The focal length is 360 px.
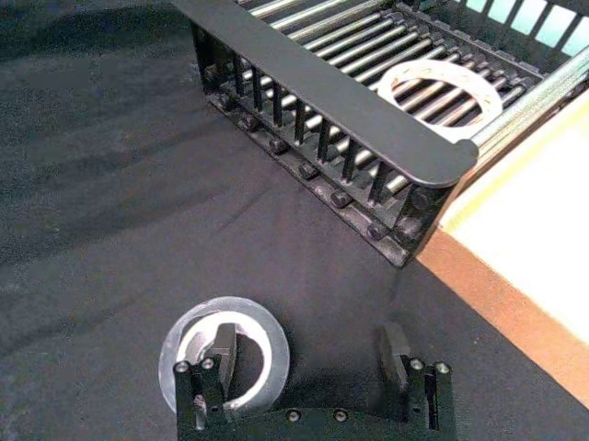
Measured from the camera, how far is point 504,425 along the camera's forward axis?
0.17 m

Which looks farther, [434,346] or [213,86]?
[213,86]

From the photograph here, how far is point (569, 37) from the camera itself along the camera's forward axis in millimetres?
276

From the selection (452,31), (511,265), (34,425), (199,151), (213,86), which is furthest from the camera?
(452,31)

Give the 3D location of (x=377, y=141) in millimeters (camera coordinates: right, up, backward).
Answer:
(35, 36, -156)

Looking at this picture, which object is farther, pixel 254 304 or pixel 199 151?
pixel 199 151

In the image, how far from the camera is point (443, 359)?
0.19 m

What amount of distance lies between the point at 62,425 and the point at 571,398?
9.78 inches

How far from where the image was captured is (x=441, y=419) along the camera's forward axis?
0.458ft

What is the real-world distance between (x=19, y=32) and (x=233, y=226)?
332mm

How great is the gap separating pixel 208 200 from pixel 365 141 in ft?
0.42

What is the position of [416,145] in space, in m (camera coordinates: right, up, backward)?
(0.051, 0.034, -0.155)

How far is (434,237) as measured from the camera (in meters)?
0.20

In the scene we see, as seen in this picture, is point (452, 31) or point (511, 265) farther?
point (452, 31)

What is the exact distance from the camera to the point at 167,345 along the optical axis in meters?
0.17

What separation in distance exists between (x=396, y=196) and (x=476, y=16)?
0.24m

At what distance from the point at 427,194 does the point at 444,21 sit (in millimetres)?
277

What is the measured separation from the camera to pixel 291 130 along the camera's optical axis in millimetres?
255

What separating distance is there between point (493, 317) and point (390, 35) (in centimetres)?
28.3

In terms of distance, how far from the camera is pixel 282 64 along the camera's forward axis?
18.8 cm

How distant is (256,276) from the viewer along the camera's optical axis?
216mm

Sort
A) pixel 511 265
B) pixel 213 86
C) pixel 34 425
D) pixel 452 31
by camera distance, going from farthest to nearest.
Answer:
pixel 452 31 > pixel 213 86 > pixel 511 265 > pixel 34 425

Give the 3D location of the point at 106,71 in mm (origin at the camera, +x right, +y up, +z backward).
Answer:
(-175, 142, -330)
